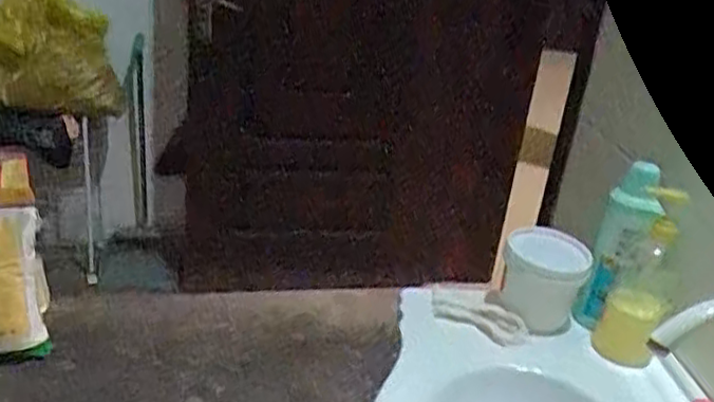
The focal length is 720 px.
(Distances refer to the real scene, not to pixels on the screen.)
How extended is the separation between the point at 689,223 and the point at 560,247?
0.178 meters

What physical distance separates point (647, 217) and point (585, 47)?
0.465 metres

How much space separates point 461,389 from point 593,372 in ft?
0.691

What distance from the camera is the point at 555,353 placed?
1.038 m

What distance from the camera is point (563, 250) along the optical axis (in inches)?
41.93

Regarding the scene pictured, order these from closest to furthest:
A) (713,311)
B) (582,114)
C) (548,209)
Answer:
(713,311), (582,114), (548,209)

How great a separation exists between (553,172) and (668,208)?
478 mm

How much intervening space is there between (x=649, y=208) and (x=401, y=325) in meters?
0.392

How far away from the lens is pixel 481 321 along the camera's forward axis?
1.061 metres

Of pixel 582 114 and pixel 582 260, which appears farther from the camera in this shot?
pixel 582 114

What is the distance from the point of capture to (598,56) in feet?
4.252

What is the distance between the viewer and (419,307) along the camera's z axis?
1091 mm

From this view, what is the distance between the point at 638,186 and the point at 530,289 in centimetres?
21.2

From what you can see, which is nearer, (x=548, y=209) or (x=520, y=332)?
(x=520, y=332)

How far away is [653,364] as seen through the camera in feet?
3.392

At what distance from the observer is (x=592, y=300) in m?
1.082

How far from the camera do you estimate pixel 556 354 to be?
103.6 centimetres

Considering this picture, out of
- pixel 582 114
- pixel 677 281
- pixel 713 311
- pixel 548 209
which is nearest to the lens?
pixel 713 311

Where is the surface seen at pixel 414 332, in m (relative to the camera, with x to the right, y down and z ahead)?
(0.085, 0.195, 1.062)

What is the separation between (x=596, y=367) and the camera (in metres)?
1.020

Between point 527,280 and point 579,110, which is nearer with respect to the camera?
point 527,280

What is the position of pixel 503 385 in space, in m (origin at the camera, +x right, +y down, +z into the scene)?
(0.200, 0.252, 0.980)

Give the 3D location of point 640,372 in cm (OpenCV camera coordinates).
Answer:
(40.5, 24.5, 102.6)
